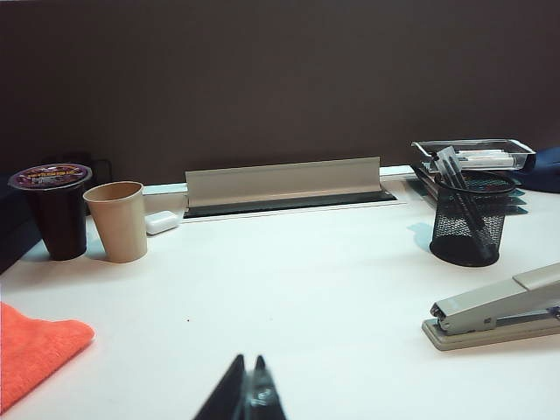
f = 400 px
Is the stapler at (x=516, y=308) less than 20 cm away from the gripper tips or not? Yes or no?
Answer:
no
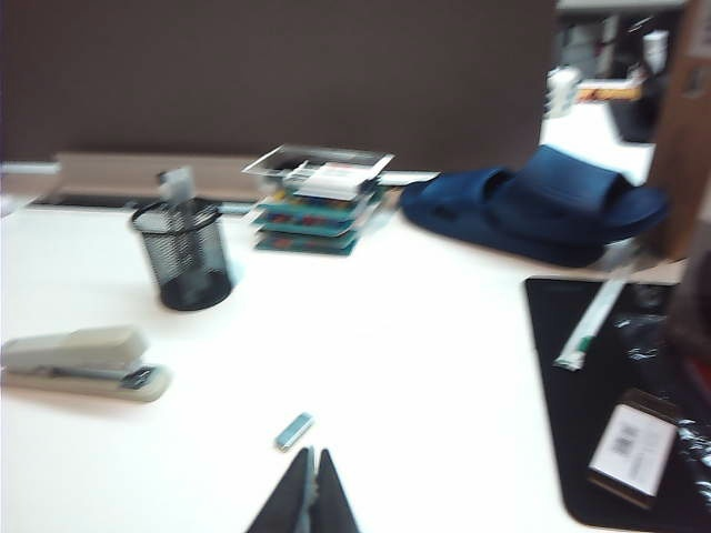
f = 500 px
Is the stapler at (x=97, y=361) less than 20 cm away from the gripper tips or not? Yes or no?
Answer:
no
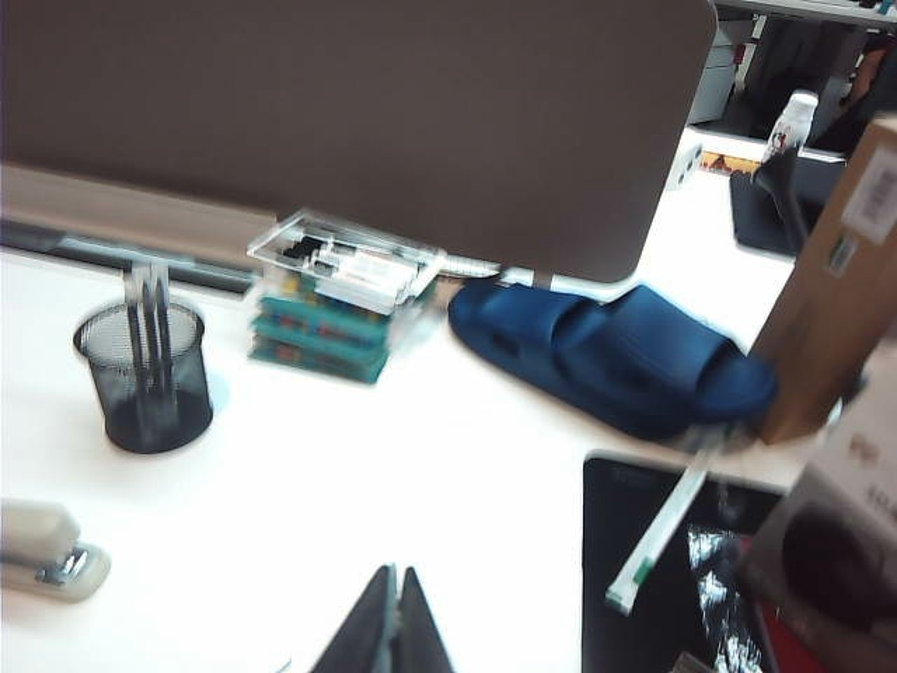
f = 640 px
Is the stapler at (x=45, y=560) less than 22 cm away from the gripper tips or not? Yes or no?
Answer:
no
